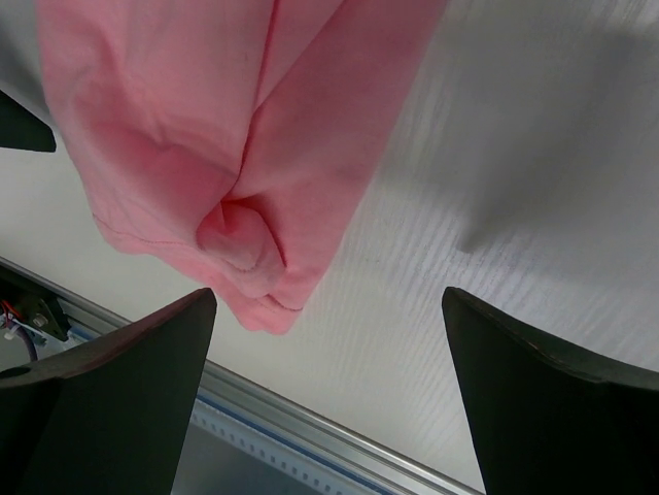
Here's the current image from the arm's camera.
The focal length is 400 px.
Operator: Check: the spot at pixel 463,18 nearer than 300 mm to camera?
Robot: yes
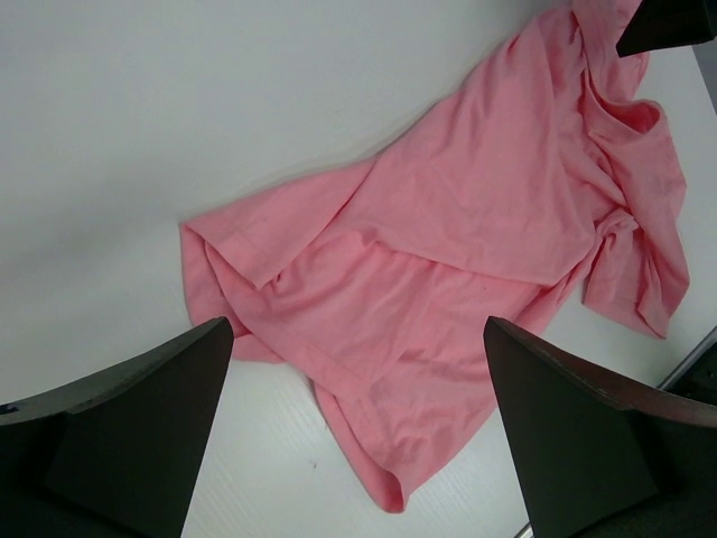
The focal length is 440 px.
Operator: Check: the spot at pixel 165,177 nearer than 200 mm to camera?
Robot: no
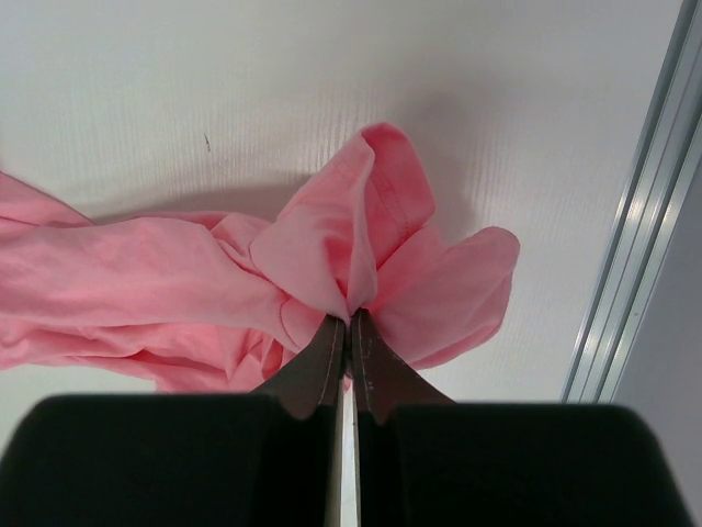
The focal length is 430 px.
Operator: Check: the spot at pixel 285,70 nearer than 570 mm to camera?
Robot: yes
